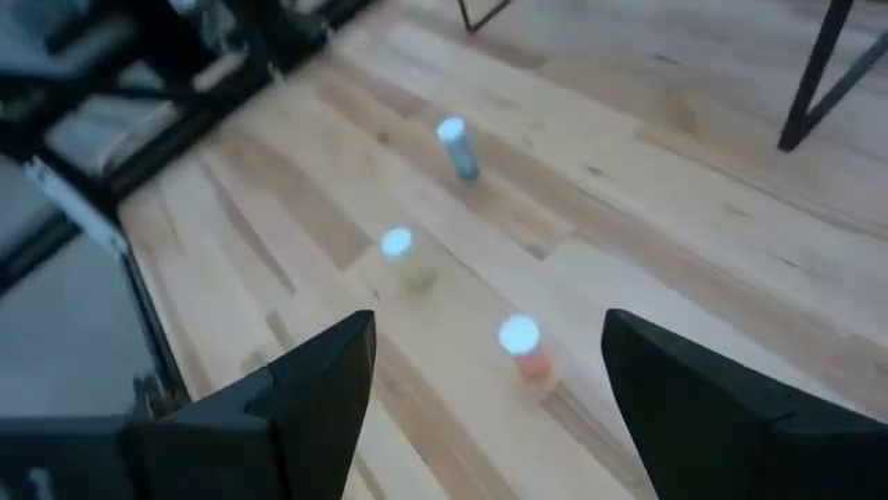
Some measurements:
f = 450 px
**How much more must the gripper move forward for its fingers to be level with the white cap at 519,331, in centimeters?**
17 cm

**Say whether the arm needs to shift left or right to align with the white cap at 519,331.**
right

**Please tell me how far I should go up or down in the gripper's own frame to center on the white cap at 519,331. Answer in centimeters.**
down 10 cm

